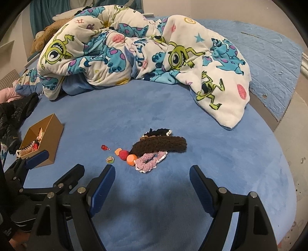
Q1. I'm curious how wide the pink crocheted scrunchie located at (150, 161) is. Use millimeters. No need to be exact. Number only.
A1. 38

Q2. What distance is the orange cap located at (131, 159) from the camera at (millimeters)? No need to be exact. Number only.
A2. 254

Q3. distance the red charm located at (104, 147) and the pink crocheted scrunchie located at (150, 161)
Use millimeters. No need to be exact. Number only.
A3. 136

